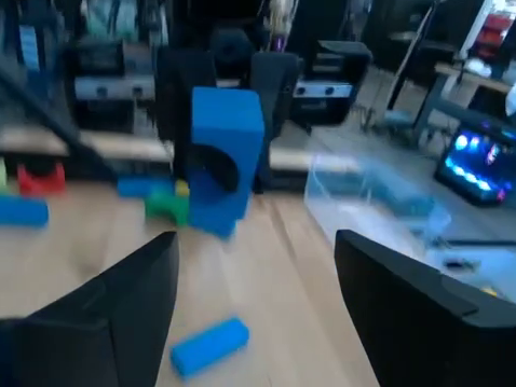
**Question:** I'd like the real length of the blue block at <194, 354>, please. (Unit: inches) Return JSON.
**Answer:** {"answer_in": 3.1}

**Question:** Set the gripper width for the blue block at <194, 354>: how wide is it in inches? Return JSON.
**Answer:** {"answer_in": 1.1}

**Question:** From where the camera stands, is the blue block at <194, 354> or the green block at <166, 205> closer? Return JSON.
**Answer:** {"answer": "blue block"}

